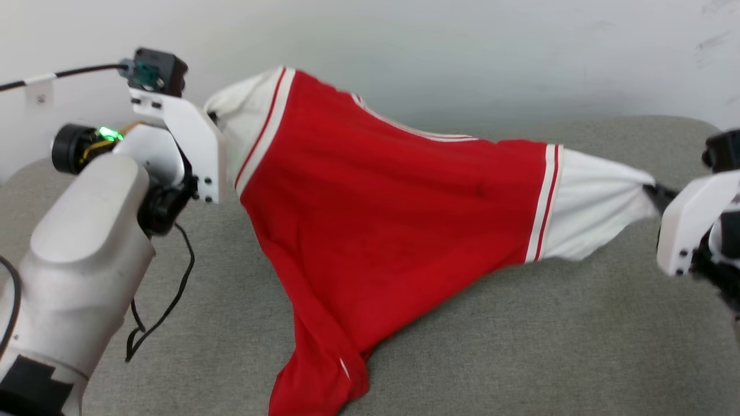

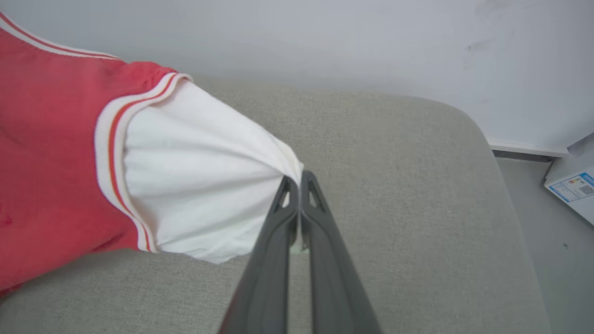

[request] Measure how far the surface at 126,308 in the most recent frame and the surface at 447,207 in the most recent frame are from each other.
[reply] 14.7 in
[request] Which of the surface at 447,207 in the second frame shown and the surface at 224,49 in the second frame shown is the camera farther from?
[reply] The surface at 224,49 in the second frame shown
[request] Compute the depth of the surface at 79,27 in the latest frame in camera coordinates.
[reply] 18.9 in
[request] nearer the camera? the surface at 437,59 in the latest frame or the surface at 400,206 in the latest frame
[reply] The surface at 400,206 in the latest frame
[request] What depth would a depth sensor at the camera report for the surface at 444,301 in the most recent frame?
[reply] 9.1 in
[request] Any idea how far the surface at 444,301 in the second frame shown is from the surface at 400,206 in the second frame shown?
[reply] 4.2 in
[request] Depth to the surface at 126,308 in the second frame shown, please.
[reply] 8.3 in
